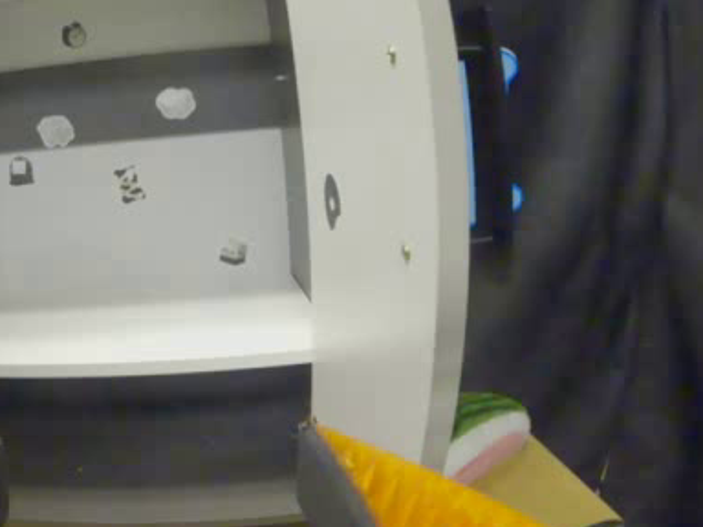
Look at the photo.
Prompt: Give the 3D distance separating the cabinet at (68, 77) and pixel (246, 260). Roughly is fine.
Response: 14 in or so.

Prompt: Give the 3D distance separating pixel (74, 311) and pixel (74, 370). Roughly is fine.
Response: 6 in or so.

Prompt: Give the 3D distance separating pixel (431, 482) and pixel (152, 114). Roughly is fine.
Response: 26 in or so.

Prompt: Give the 3D distance separating pixel (41, 52) and pixel (81, 13). Roughly is fine.
Response: 3 in or so.

